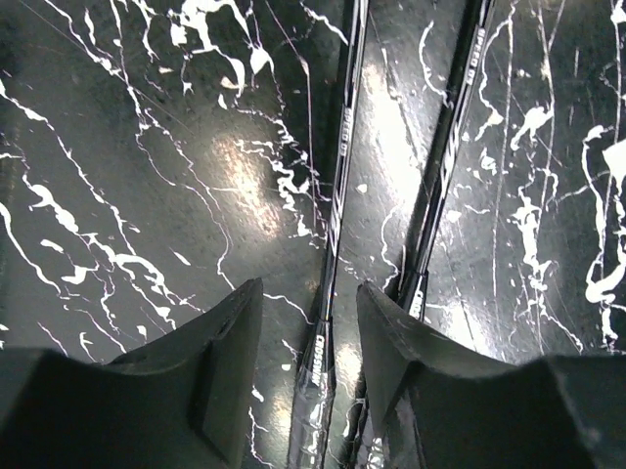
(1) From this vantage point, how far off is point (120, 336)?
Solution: 23.0 cm.
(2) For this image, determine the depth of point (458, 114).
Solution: 16.6 cm.
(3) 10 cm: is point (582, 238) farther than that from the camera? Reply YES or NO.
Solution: YES.
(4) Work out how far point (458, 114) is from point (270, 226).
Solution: 10.2 cm.
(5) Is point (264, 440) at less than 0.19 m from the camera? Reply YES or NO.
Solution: NO.
